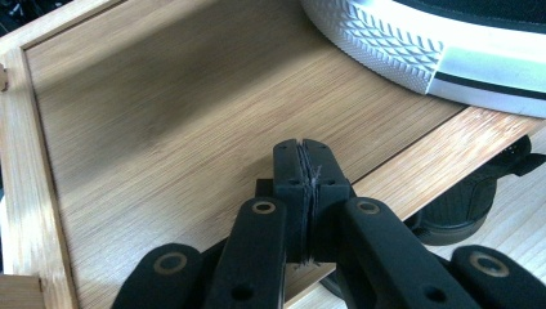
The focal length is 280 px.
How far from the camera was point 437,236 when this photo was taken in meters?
0.230

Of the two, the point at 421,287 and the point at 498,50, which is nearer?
the point at 421,287

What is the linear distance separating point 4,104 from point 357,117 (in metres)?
0.187

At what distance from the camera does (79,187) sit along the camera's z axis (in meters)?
0.126

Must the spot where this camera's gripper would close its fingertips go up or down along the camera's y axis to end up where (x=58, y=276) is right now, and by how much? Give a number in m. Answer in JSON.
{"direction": "down", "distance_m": 0.038}

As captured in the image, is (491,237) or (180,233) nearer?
(180,233)

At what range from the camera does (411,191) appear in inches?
3.99

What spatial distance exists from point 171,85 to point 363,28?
0.319ft

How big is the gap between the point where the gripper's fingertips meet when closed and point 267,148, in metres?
0.018

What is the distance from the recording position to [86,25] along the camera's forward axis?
0.181 metres

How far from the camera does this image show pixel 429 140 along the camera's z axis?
0.109 meters

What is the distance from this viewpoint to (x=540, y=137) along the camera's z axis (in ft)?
0.952

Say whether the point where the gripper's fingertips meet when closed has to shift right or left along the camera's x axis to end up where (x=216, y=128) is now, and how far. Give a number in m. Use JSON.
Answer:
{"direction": "left", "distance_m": 0.036}

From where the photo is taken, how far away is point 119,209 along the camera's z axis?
0.389ft

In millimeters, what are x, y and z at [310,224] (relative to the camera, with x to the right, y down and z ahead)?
(11, 20, 78)

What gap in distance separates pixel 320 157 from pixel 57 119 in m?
0.144

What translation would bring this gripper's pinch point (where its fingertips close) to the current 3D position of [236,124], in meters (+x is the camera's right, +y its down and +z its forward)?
(-0.027, -0.022, 0.016)

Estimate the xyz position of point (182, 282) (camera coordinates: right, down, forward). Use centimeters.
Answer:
(-1.7, 2.4, 5.2)

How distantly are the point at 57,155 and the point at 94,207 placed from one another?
1.56 inches

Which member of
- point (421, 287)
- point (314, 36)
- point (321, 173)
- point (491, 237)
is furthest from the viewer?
point (491, 237)

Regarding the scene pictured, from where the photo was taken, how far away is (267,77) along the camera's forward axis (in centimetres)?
14.0

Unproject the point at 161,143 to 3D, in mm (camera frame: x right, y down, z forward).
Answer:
(-52, -5, 131)

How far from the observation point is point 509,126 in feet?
0.347

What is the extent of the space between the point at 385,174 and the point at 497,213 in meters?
0.240

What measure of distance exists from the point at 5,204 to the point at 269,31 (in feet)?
0.494

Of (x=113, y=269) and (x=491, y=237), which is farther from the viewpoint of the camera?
(x=491, y=237)

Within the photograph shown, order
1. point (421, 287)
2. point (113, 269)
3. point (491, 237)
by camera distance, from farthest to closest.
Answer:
point (491, 237) → point (113, 269) → point (421, 287)
